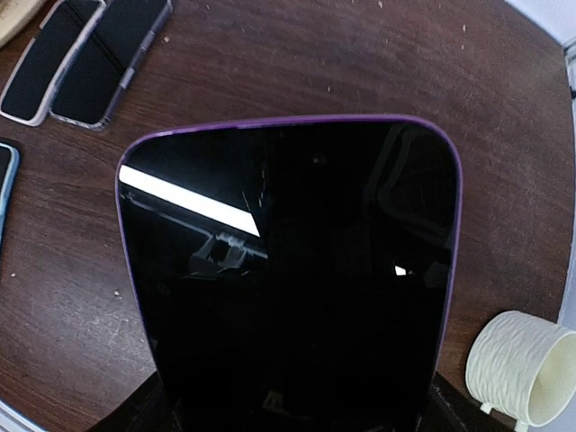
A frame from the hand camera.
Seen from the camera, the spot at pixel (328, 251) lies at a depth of 6.7 centimetres.
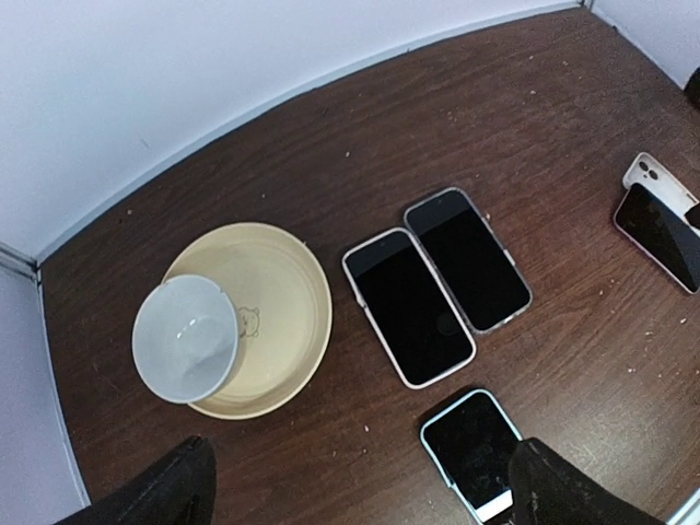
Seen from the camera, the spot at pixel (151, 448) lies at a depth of 33.2 centimetres.
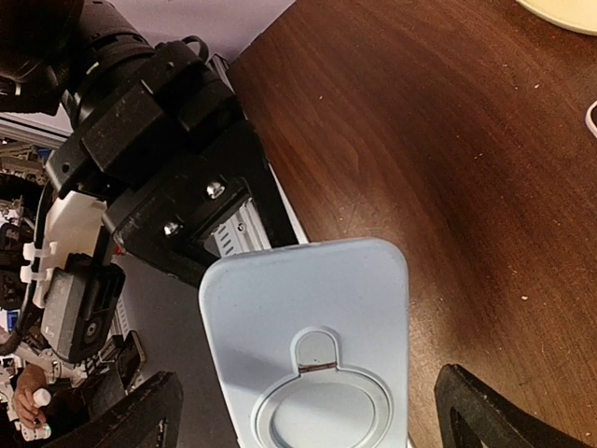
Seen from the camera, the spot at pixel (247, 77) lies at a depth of 45.4 centimetres.
